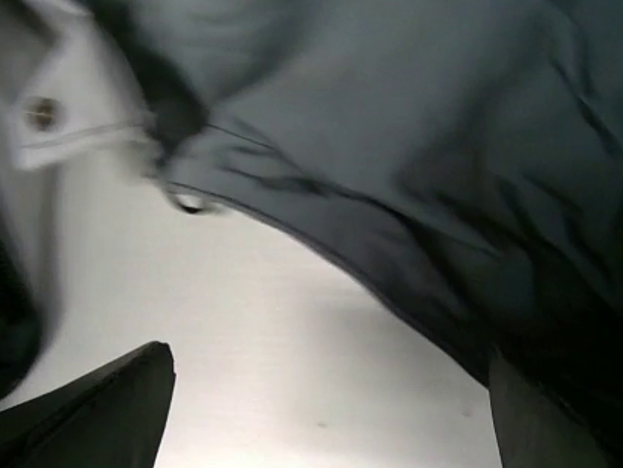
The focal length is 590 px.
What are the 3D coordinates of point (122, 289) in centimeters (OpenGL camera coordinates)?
(-8.6, -2.6, -27.5)

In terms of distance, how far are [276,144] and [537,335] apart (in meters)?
0.10

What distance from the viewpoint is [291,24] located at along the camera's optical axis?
0.17 meters

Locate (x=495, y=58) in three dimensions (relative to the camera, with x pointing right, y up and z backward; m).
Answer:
(0.048, 0.046, -0.157)

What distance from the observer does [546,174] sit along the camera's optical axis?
0.17 metres

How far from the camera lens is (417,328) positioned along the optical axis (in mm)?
190

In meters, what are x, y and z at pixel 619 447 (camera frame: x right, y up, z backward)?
(0.044, -0.030, -0.079)

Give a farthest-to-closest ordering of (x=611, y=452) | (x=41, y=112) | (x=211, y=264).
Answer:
(x=211, y=264), (x=41, y=112), (x=611, y=452)

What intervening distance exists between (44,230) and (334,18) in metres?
0.18

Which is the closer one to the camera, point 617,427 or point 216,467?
point 617,427

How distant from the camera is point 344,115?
17.5 cm

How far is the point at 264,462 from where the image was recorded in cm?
27.2

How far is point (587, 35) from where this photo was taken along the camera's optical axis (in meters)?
0.15

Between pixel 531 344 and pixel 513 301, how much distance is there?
16 millimetres

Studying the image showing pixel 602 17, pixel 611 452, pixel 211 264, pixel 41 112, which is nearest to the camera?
pixel 611 452

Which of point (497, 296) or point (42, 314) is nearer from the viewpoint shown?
point (497, 296)

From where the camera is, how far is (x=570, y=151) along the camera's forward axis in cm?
16.2

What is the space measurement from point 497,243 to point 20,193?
7.66 inches

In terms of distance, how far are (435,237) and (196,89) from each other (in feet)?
0.30

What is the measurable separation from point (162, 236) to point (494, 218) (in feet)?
0.47

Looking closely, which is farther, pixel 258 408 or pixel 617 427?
pixel 258 408

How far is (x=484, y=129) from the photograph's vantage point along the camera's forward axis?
0.17 metres

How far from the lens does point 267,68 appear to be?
0.18 meters
